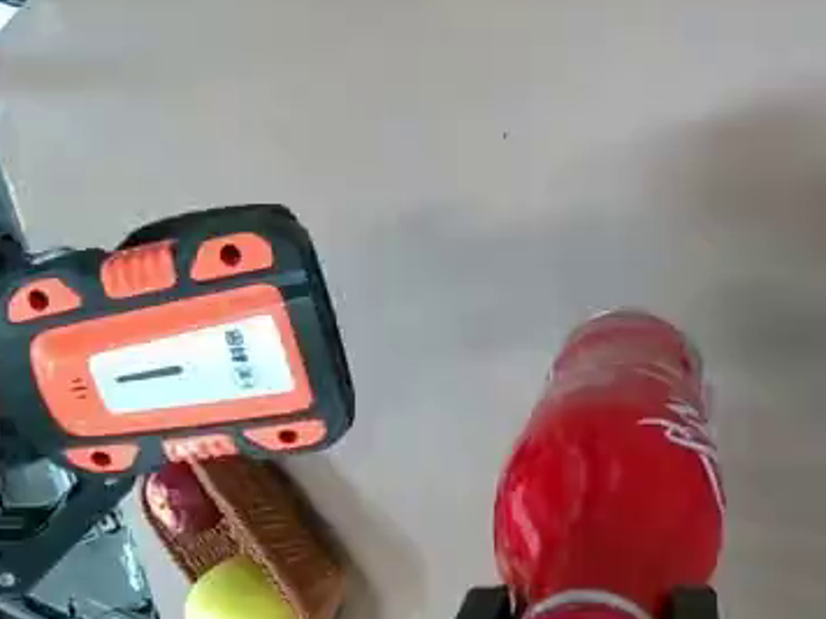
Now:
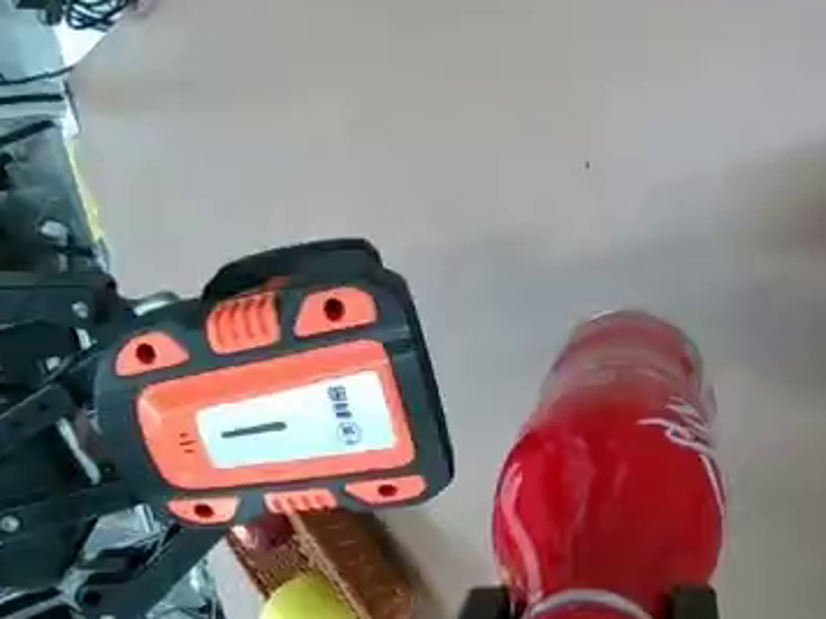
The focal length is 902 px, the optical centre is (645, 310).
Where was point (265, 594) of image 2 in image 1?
[192, 579]
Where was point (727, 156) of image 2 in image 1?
[638, 123]
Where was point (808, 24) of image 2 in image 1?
out of view
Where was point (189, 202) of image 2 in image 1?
[110, 183]
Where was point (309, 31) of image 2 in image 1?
[228, 4]
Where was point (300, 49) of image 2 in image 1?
[219, 23]
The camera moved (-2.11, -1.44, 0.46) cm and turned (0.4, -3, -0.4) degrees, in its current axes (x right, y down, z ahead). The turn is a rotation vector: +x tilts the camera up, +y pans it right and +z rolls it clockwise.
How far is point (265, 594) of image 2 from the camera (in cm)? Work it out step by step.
Same point in image 1: (192, 579)
Lens distortion: small
Corrected for the turn = (192, 579) rotated by (-0.4, 3, 0.4) degrees = (247, 576)
Disparity in x = 247 - 265 = -18 px
Pixels from centre = 247 - 645 = -398 px
Depth = (focal length × move right - pixels from centre × move ahead) / disparity = (902 × (-2.11) - (-398) × 0.46) / (-18) = (-1903.22 - (-183.08)) / (-18) = -1720.14 / (-18) = 95.6 cm
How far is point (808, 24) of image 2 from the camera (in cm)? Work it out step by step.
Same point in image 1: out of view, so can't triangulate
Depth ≈ 41.7 cm
